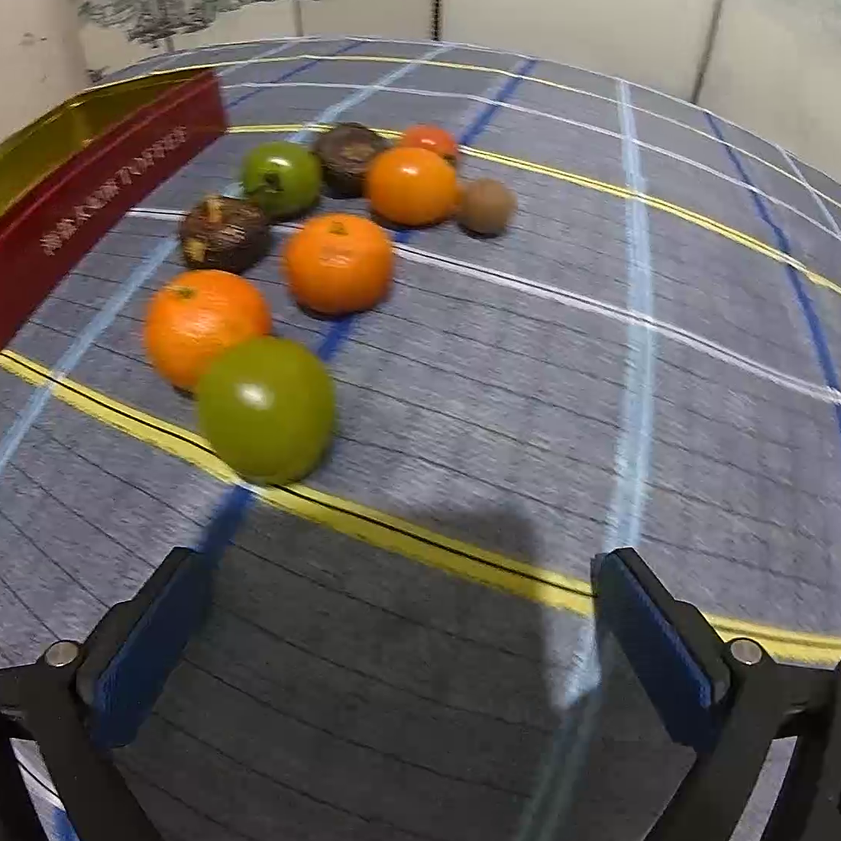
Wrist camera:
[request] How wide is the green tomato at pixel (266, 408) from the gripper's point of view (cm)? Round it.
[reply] Roughly 4 centimeters.
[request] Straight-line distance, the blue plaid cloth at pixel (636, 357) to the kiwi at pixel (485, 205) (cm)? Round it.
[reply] Close to 9 centimeters.
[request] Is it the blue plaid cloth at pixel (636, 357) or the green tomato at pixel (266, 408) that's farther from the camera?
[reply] The blue plaid cloth is the farther one.
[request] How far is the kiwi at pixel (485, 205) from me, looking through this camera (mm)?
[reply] About 177 millimeters from the camera.
